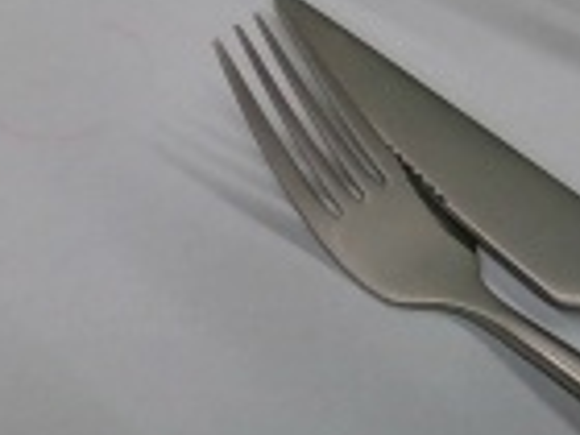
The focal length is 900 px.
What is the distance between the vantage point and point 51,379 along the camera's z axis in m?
0.15

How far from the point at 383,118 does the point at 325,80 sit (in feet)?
0.05

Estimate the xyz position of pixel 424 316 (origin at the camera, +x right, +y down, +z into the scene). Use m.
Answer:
(0.022, 0.017, 0.163)

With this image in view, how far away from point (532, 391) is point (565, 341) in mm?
12

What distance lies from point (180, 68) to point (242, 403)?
8.3 centimetres

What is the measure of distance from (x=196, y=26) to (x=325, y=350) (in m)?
0.09

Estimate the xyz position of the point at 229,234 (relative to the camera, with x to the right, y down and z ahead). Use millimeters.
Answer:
(-12, 3, 173)

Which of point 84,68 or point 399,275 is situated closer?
point 399,275

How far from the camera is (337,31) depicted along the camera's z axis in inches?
8.09

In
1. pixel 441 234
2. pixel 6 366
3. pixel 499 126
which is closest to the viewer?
pixel 6 366

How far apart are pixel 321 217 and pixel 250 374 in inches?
1.41

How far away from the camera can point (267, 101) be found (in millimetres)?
197

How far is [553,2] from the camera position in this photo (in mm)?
216

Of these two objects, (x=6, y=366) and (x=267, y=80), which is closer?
(x=6, y=366)

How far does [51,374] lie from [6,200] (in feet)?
0.14

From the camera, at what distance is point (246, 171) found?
0.18 m

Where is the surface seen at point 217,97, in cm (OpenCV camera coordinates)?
(-1.6, -2.6, 19.5)

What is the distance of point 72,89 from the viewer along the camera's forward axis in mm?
196

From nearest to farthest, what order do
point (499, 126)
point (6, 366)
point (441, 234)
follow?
point (6, 366)
point (441, 234)
point (499, 126)

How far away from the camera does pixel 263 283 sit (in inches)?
6.53

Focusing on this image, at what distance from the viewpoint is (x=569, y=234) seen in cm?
17.4

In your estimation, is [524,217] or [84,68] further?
[84,68]

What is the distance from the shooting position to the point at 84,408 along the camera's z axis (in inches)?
5.86
